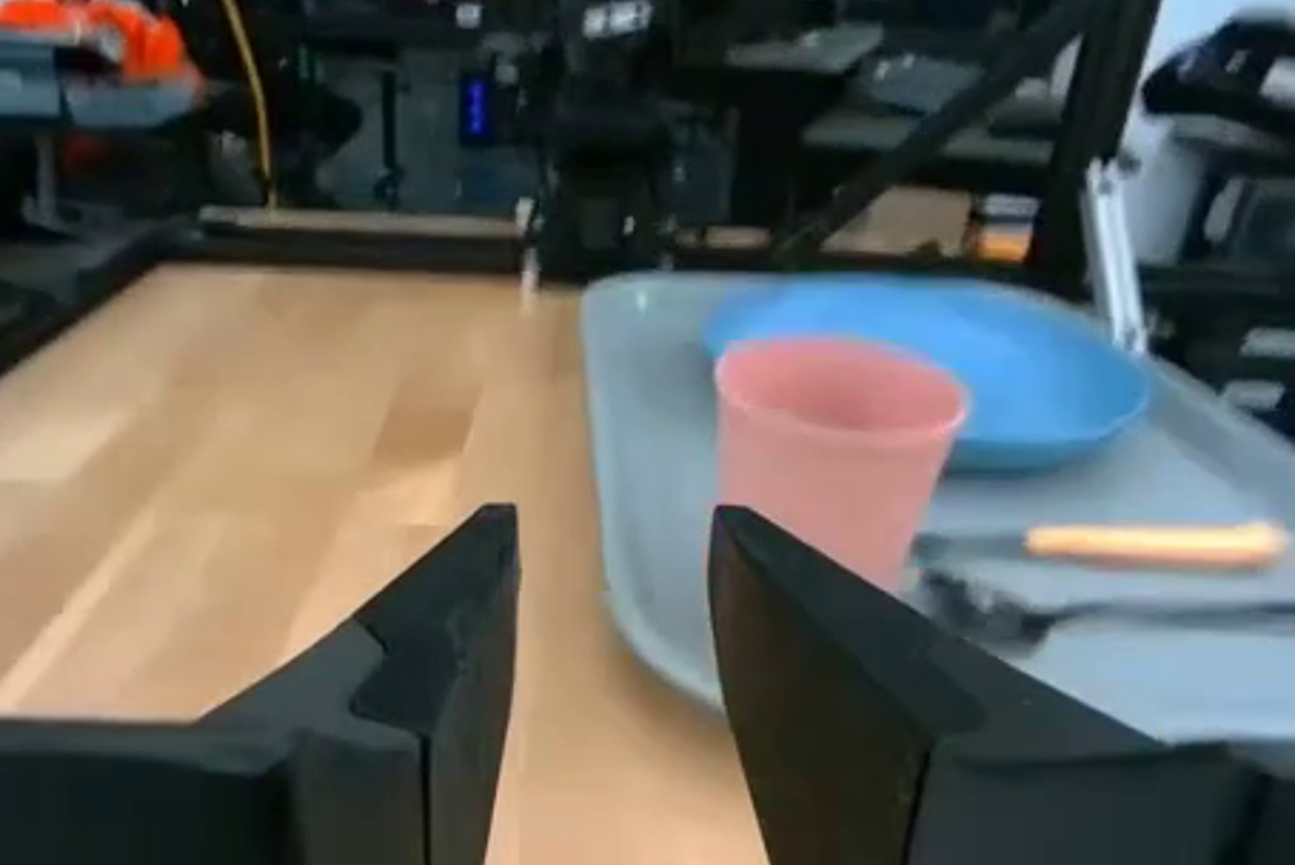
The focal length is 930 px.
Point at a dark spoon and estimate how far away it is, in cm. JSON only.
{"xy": [985, 615], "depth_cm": 36.4}
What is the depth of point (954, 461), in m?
0.469
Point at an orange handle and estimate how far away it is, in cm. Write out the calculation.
Pixel: (1250, 543)
Edges: (1025, 545), (1285, 545)
Size in the image = 1285 - 1025 = 260 px
True size ≈ 10.9 cm
Distance = focal length · true size / size in the image = 930 · 10.9 / 260 = 39.0 cm
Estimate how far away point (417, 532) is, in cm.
43.1
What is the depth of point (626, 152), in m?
0.707
